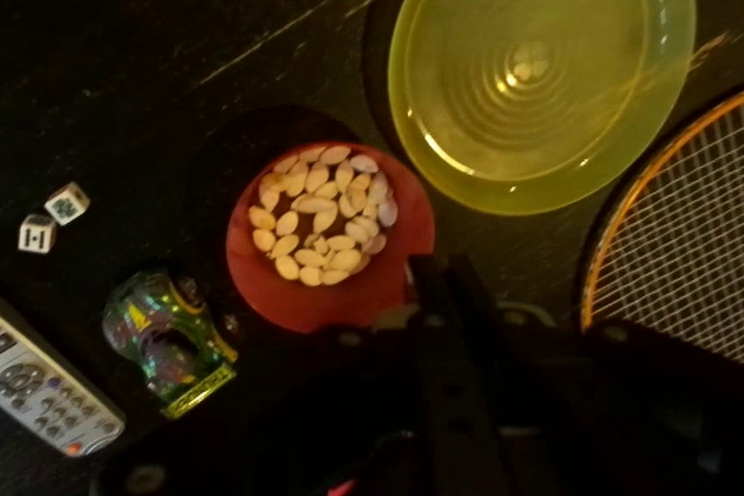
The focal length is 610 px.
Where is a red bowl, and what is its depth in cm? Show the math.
Position in the image: (297, 306)
Edges: (280, 326), (376, 149)
Span in the image = sqrt((376 - 280)^2 + (326 - 149)^2) = 201 px
Physical span ≈ 11.8 cm
Distance from the camera = focal length * physical span / span in the image = 610 * 11.8 / 201 = 35.8 cm
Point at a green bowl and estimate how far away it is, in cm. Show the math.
Position in the image: (544, 39)
Edges: (389, 68), (688, 68)
Span in the image = 688 - 389 = 299 px
Physical span ≈ 18.8 cm
Distance from the camera = focal length * physical span / span in the image = 610 * 18.8 / 299 = 38.4 cm
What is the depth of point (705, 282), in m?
0.461
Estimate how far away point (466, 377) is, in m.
0.101
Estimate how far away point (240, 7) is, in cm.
32.8
